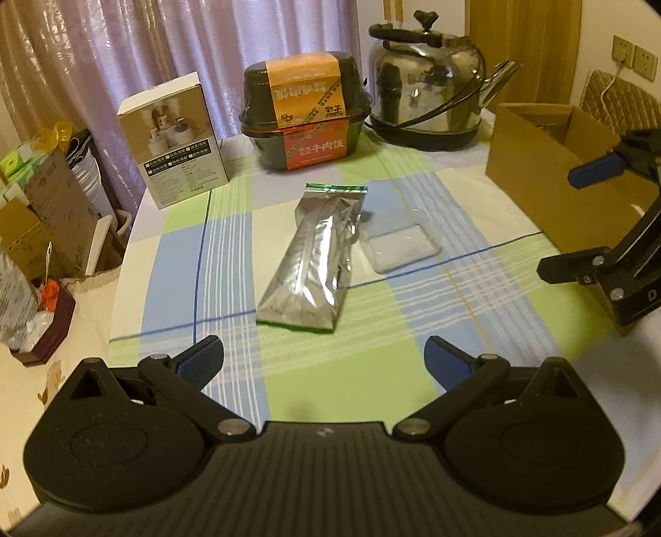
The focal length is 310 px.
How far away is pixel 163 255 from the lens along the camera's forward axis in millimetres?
393

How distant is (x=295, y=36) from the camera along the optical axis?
1118 millimetres

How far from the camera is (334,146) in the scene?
47.1cm

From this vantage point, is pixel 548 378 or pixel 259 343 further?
pixel 259 343

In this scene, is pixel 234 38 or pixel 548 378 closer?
pixel 548 378

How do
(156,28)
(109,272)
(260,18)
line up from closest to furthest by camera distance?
(109,272), (156,28), (260,18)

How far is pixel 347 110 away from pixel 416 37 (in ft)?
0.521

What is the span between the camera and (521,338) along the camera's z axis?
0.863 feet

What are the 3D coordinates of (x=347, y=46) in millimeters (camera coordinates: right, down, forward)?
(106, -1035, 1191)

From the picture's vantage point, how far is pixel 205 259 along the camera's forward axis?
381 millimetres

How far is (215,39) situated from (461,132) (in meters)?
1.191

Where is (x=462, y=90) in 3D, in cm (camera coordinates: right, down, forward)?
(23.0, -29.0, 41.5)

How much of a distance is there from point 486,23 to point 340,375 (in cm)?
82.8

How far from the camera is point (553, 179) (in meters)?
0.299

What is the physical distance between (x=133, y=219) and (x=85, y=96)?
0.749m

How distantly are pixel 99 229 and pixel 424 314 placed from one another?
1313 mm

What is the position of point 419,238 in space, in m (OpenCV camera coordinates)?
(0.118, -0.032, 0.368)

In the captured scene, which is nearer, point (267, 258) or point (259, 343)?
point (259, 343)

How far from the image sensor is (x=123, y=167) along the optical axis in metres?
1.284

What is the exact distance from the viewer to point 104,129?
3.634 ft

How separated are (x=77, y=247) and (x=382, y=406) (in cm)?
115.0

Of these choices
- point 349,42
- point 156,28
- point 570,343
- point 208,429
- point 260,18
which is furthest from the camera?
point 349,42

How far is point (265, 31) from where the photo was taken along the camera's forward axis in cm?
107.3
